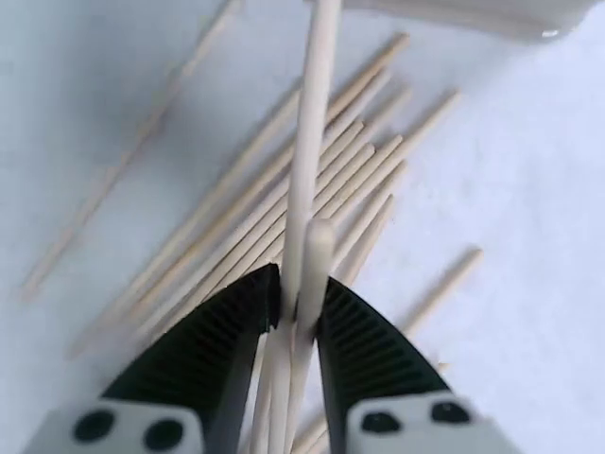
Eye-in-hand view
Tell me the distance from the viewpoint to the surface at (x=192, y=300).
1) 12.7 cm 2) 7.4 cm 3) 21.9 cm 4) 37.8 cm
3
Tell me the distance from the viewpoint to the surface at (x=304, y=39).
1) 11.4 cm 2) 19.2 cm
2
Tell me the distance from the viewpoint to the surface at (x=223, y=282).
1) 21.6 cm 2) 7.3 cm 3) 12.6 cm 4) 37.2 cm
1
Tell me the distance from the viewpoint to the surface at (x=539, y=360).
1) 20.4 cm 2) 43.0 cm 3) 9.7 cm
1
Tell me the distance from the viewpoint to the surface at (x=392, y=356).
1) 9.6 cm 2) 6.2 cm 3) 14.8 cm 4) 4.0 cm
1
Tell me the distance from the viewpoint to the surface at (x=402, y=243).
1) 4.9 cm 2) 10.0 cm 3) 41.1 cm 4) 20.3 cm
4
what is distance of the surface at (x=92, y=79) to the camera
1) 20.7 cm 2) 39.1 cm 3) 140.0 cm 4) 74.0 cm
1
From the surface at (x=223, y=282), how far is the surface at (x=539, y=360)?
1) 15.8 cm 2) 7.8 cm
1
